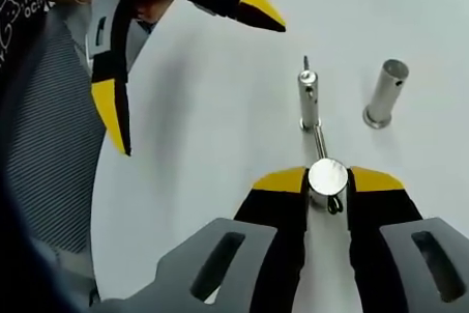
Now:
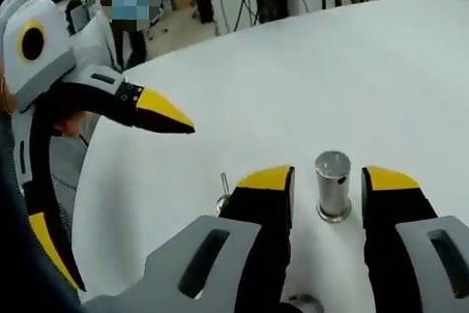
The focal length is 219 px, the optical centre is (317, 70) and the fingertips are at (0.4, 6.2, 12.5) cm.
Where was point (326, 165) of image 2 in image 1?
[390, 68]
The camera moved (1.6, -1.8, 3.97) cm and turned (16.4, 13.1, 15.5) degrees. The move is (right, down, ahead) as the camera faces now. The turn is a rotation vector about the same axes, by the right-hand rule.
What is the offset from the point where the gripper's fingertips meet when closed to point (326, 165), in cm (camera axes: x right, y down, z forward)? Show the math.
Match in image 1: (390, 68)
Lens distortion: too large to triangulate
Depth by eye ≈ 10.9 cm
Right of the camera ≈ 0.5 cm
Down from the camera ≈ 5.0 cm
From the fingertips = (right, down, depth) - fingertips = (0.5, 5.0, 10.9) - (0.4, 6.2, 12.5) = (0.1, -1.2, -1.6) cm
If I closed now, would that point be between the fingertips? maybe
